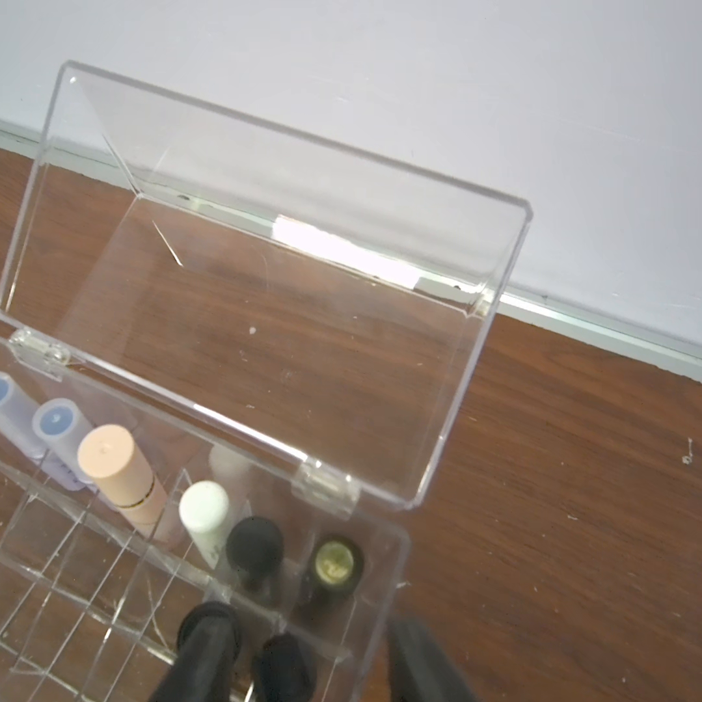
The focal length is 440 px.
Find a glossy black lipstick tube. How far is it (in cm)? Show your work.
Pixel: (285, 677)
Edges: (252, 676), (316, 676)
Size in pixels = 316 - 252 = 64 px
Actual size ≈ 2.1 cm
Distance from the camera = focal length × actual size / size in pixels = 440 × 2.1 / 64 = 14.4 cm
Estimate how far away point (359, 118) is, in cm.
28.9
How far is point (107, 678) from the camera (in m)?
0.197
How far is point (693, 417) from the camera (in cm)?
29.6
